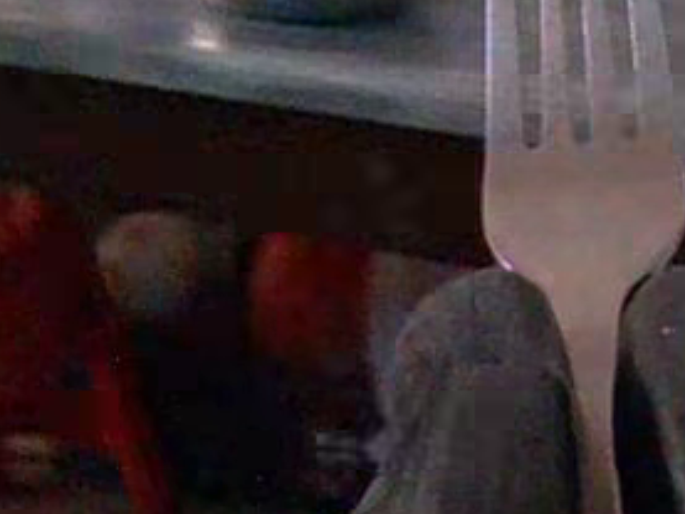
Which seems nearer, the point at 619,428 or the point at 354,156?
the point at 619,428

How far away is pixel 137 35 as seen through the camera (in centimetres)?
43.6

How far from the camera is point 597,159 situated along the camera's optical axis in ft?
0.365

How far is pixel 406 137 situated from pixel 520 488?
367 millimetres

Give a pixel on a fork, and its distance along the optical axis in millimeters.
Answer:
(579, 149), 113 millimeters

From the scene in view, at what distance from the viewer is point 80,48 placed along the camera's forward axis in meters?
0.437

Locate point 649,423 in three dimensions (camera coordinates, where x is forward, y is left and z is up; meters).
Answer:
(0.072, -0.023, -0.012)

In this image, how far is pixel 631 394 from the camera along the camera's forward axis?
78mm

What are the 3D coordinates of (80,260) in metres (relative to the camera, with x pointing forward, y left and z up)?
(0.851, 0.206, -0.003)

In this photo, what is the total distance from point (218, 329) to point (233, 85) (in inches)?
26.25

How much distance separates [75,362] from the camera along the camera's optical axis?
2.832 feet

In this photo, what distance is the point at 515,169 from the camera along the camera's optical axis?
0.114 m

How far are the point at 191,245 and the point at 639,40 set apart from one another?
0.940 metres

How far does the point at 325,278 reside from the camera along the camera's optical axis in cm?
99.6

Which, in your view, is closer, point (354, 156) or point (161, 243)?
point (354, 156)

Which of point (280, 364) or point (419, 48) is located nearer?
point (419, 48)

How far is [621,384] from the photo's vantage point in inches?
3.21
